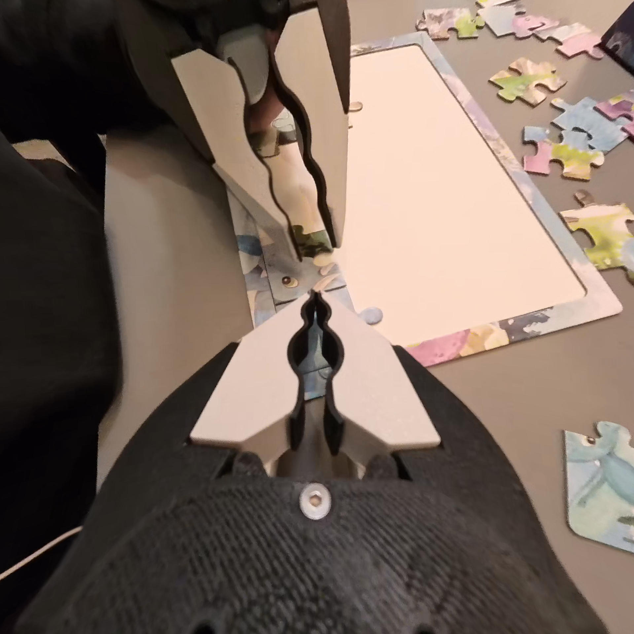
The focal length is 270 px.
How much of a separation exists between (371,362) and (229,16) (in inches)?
6.28

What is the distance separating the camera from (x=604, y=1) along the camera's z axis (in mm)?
265

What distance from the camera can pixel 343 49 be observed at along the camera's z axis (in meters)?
0.121

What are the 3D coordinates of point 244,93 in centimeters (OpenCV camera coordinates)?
(-3.3, -10.1, 12.0)

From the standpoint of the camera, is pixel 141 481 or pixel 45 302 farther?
pixel 45 302

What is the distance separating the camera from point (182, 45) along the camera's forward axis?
0.365 ft

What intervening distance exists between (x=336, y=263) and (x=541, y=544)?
0.152m

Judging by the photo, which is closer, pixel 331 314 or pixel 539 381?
pixel 331 314

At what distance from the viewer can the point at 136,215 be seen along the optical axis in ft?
0.640

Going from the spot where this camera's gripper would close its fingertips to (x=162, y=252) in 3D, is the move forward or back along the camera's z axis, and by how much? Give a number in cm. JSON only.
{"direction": "forward", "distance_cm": 3.1}

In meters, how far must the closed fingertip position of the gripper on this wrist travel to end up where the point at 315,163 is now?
0.065

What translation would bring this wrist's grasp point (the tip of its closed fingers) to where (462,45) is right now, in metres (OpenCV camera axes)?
(0.137, -0.241, 0.098)

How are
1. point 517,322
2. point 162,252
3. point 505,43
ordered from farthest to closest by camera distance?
point 505,43, point 162,252, point 517,322

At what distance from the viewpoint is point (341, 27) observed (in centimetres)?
11.9

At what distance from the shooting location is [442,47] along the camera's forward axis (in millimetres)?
251

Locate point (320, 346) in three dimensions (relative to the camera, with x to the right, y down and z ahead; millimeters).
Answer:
(2, 17, 157)

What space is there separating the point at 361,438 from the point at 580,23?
436mm

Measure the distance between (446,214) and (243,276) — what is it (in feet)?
0.482

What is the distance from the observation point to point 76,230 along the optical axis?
0.165 meters

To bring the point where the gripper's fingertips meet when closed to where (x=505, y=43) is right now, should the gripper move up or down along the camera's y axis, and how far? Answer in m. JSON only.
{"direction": "up", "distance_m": 0.243}

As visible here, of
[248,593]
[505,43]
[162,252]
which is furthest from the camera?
[505,43]

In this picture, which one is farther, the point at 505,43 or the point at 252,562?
the point at 505,43

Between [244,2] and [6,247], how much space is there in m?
0.162

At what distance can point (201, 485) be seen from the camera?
0.182ft

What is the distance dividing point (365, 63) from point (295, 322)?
27.9 cm

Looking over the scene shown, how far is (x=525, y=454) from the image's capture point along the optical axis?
13.5 cm

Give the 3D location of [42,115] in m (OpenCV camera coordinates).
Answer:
(-0.230, -0.169, 0.223)
